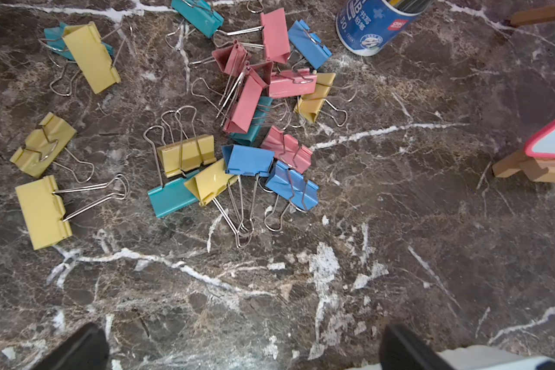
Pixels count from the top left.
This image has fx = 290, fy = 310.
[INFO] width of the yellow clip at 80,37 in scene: 0.026 m
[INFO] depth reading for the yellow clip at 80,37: 0.236 m
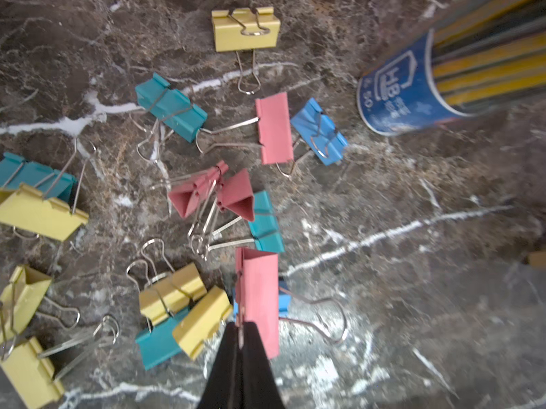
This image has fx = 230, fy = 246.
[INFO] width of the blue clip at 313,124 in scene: 0.031 m
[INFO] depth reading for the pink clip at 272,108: 0.188 m
